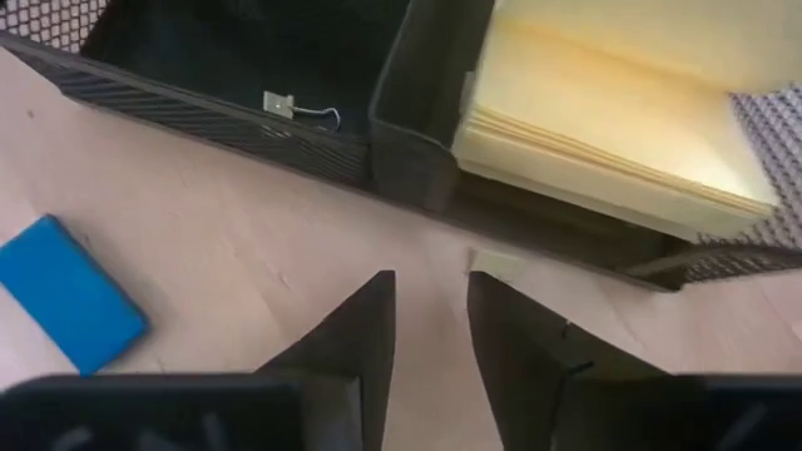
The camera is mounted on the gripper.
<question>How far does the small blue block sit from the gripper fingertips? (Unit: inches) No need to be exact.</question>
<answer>4 inches</answer>
